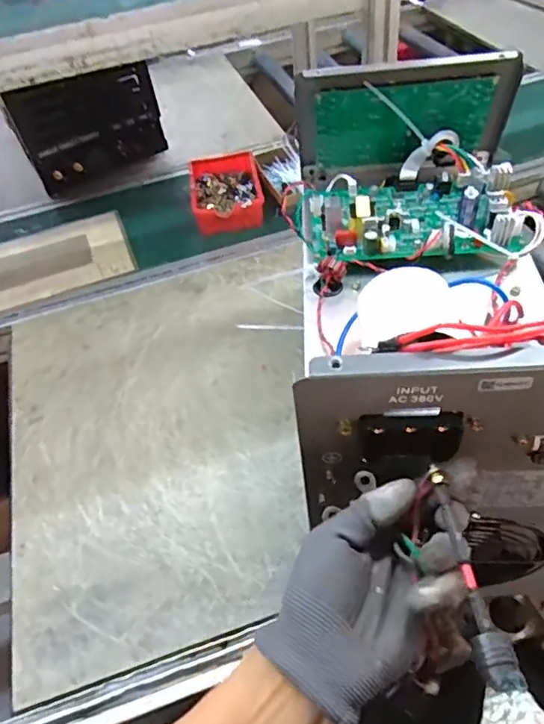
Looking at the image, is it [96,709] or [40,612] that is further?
[40,612]

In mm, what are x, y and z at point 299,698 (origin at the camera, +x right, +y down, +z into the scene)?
(14, 170, 278)

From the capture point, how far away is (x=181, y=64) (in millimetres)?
1648

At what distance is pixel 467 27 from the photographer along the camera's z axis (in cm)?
175.3

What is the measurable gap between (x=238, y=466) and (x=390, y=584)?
42.9 centimetres

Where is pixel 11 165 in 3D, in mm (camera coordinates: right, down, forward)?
(-647, -489, 1370)

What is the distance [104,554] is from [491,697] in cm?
51.3

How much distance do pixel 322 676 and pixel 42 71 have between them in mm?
781

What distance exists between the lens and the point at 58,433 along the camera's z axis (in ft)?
2.55

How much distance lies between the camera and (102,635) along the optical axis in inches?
23.43

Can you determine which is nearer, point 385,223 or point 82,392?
point 385,223

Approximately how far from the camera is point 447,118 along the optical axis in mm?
620

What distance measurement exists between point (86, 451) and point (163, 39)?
57.8cm

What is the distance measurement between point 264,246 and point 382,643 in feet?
2.73

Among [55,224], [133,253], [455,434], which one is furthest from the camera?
[55,224]

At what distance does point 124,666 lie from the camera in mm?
573

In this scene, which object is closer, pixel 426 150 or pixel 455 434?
pixel 455 434

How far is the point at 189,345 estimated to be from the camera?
859mm

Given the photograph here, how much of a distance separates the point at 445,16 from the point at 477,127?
1.46 meters

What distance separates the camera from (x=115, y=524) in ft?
2.22

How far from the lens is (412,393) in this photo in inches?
12.13

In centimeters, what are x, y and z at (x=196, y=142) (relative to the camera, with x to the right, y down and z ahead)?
(-17.9, -52.3, 131.5)

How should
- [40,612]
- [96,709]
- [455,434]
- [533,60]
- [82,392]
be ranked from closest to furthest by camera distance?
[455,434]
[96,709]
[40,612]
[82,392]
[533,60]
